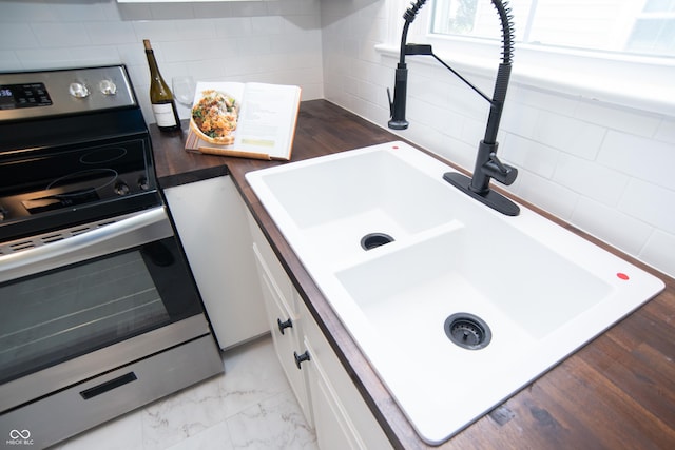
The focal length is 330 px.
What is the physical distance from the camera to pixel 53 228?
83 centimetres

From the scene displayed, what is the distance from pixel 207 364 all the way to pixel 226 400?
18 cm

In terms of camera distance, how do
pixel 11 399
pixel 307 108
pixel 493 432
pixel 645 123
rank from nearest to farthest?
pixel 493 432 < pixel 645 123 < pixel 11 399 < pixel 307 108

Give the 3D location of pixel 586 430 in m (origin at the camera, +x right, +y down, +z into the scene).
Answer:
(0.30, 0.25, 0.41)

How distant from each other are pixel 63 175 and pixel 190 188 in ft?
1.28

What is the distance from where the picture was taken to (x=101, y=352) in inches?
43.7

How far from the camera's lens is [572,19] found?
78 cm

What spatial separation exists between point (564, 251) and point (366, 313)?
1.42 ft

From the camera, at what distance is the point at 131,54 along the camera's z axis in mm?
1338

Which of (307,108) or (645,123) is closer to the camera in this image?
(645,123)

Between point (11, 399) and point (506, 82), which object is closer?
point (506, 82)

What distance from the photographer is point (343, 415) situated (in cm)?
68

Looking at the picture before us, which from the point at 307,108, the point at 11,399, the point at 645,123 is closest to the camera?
the point at 645,123

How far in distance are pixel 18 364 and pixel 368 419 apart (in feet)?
3.70

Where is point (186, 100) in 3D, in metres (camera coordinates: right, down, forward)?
(-0.64, -0.52, 1.40)

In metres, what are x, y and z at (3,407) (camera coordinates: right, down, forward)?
(-1.04, 0.57, 1.04)

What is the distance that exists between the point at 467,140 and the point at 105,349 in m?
1.35

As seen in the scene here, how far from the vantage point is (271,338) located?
1.67 metres

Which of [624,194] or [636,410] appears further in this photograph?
[624,194]

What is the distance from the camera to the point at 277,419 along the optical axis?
1331 millimetres

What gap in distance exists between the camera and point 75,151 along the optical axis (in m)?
1.20

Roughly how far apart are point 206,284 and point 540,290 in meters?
1.11

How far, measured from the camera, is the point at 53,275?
35.4 inches
